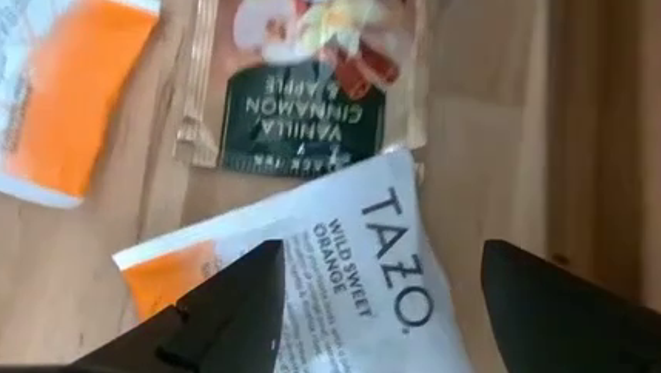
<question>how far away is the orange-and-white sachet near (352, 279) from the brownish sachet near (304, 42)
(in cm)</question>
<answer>Approximately 6.4 centimetres.</answer>
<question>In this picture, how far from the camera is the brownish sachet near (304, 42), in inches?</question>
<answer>Depth: 5.3 inches.</answer>
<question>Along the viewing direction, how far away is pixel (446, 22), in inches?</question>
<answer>I'd say 5.3 inches.</answer>
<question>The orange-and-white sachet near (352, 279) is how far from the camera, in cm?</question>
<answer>That's 12.9 centimetres.</answer>
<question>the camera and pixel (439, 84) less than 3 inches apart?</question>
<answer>no</answer>
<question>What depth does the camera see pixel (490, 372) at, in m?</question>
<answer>Somewhere near 0.129 metres.</answer>
